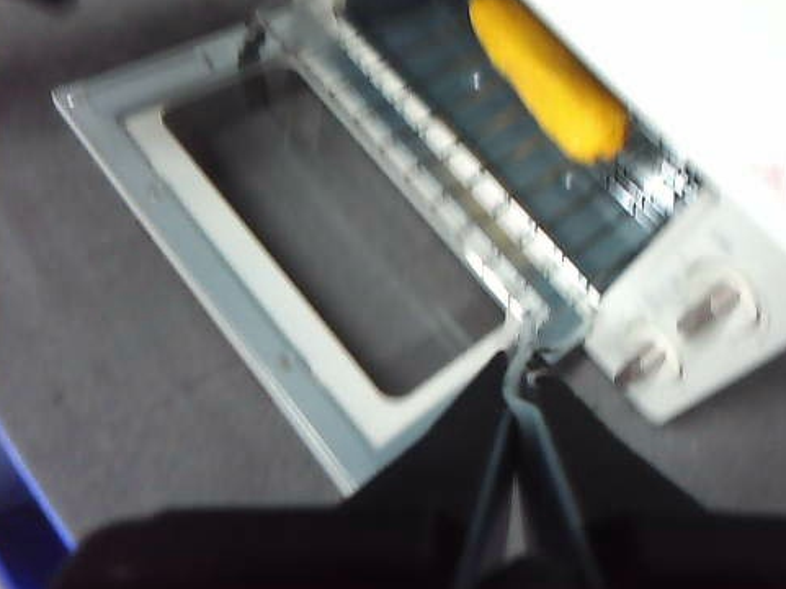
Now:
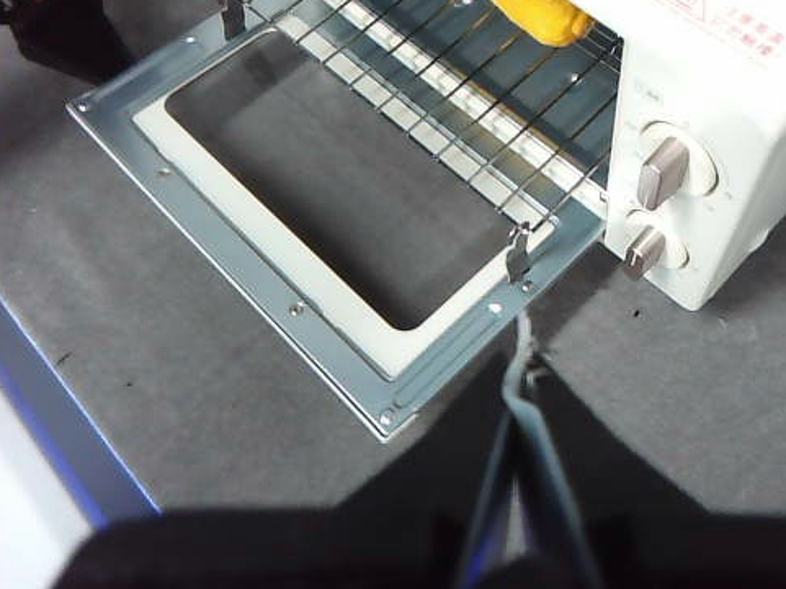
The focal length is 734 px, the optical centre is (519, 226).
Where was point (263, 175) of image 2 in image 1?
[242, 200]
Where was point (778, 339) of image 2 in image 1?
[714, 458]
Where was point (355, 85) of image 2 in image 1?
[353, 130]
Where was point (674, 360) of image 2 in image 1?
hidden
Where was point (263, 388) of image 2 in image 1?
[213, 430]
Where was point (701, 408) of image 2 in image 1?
hidden
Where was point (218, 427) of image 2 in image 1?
[156, 466]
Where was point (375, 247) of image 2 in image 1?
[351, 300]
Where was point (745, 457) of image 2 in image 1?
hidden
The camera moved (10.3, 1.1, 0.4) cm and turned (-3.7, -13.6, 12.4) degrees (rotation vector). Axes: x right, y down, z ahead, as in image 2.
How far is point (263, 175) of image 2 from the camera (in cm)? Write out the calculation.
Match in image 1: (242, 200)
Lens distortion: small
Corrected for the turn = (242, 200) rotated by (3.7, 13.6, -12.4) degrees = (422, 194)
Shift in x = 422 - 263 = 159 px
Pixels from centre = 422 - 519 = -97 px
Depth = (focal length * move right - pixels from centre * move ahead) / shift = (734 * 10.3 - (-97) * 0.4) / 159 = (7560.2 - (-38.8)) / 159 = 7599 / 159 = 47.8 cm
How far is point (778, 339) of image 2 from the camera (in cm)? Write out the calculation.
Match in image 1: (714, 458)
Lens distortion: small
Corrected for the turn = (714, 458) rotated by (3.7, 13.6, -12.4) degrees = (957, 358)
Shift in x = 957 - 778 = 179 px
Pixels from centre = 957 - 519 = 438 px
Depth = (focal length * move right - pixels from centre * move ahead) / shift = (734 * 10.3 - 438 * 0.4) / 179 = (7560.2 - 175.2) / 179 = 7385 / 179 = 41.3 cm
